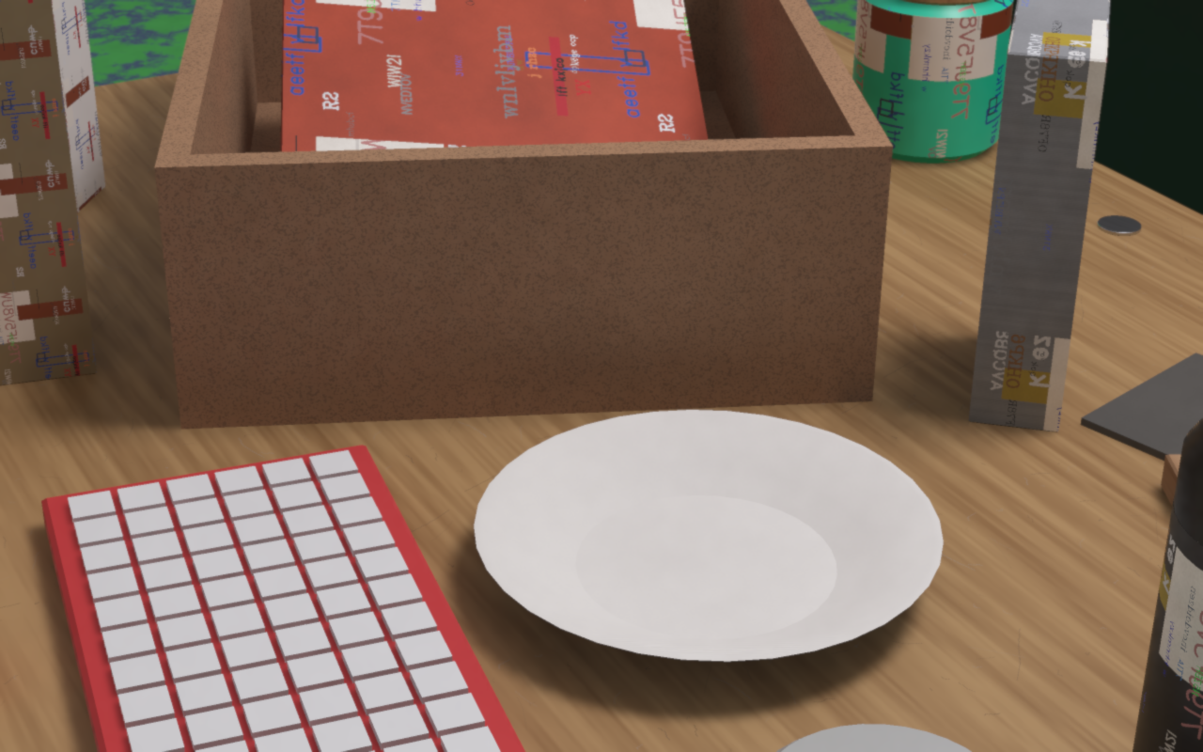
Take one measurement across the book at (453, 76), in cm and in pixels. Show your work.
Actual size ≈ 22.2 cm
Edge pixels: (282, 76), (695, 76)
Apparent size = 695 - 282 = 413 px
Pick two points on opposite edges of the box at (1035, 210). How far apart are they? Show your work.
Actual size ≈ 3.7 cm
Edge pixels: (992, 206), (1085, 216)
Apparent size = √((1085 - 992)² + (216 - 206)²) = 94 px
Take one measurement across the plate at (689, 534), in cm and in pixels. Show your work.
Actual size ≈ 17.4 cm
Edge pixels: (474, 526), (941, 544)
Apparent size = √((941 - 474)² + (544 - 526)²) = 467 px
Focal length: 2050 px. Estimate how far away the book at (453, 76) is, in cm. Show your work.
Depth = focal length × actual size / apparent size = 2050 × 22.2 / 413 = 110.2 cm
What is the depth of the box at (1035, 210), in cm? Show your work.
Depth = focal length × actual size / apparent size = 2050 × 3.7 / 94 = 80.7 cm
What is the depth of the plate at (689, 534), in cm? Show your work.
Depth = focal length × actual size / apparent size = 2050 × 17.4 / 467 = 76.4 cm
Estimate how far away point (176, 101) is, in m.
0.885
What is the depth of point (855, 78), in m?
1.155
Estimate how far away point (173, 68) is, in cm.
402.5
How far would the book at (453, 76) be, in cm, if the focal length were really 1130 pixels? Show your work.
Depth = focal length × actual size / apparent size = 1130 × 22.2 / 413 = 60.7 cm
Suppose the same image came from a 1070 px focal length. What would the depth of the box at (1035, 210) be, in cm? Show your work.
Depth = focal length × actual size / apparent size = 1070 × 3.7 / 94 = 42.1 cm
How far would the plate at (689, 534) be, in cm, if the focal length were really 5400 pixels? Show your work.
Depth = focal length × actual size / apparent size = 5400 × 17.4 / 467 = 201.2 cm
